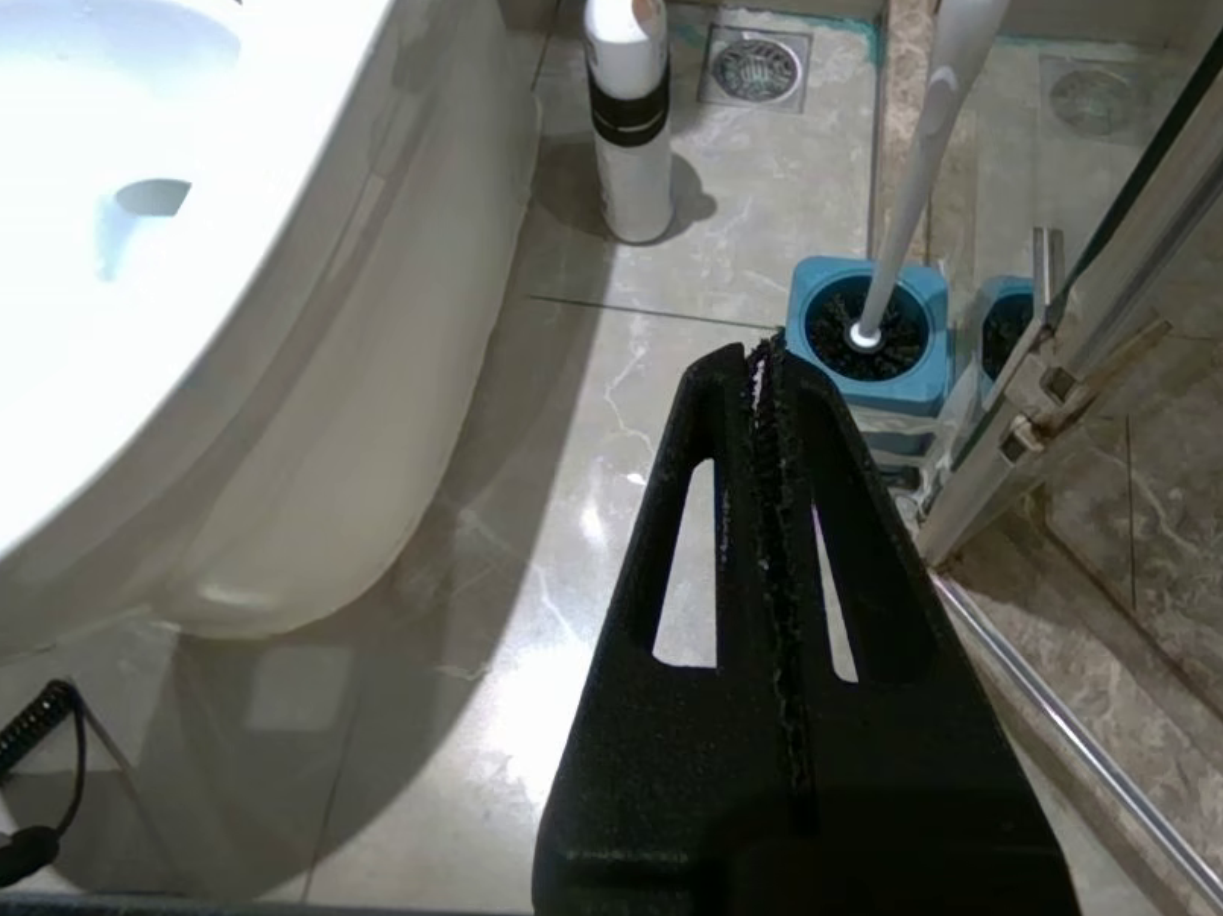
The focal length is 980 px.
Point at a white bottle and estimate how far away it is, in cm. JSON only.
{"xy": [628, 58], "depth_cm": 64.5}
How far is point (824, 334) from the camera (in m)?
0.615
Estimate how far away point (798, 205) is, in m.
0.850
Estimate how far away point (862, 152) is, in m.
0.873
